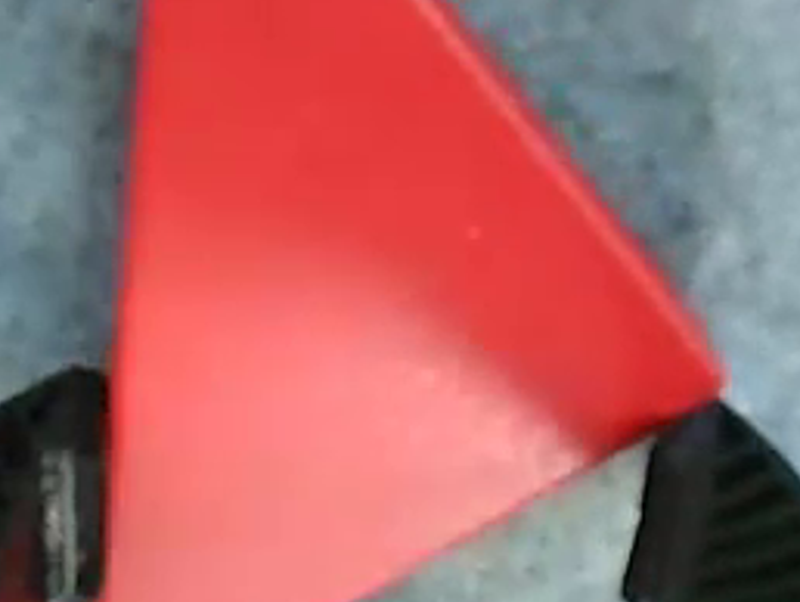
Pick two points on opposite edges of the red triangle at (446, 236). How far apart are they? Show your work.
Actual size ≈ 3.9 cm
Endpoints: (128, 211), (644, 252)
Apparent size = √((644 − 128)² + (252 − 211)²) = 518 px
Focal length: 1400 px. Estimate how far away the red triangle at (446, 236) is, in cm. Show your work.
Distance from the camera = focal length × actual size ÷ apparent size = 1400 × 3.9 ÷ 518 = 10.5 cm
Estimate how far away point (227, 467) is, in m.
0.113
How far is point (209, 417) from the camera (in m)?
0.111
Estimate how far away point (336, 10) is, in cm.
9.7
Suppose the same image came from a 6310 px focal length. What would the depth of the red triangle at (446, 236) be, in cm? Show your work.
Distance from the camera = focal length × actual size ÷ apparent size = 6310 × 3.9 ÷ 518 = 47.5 cm
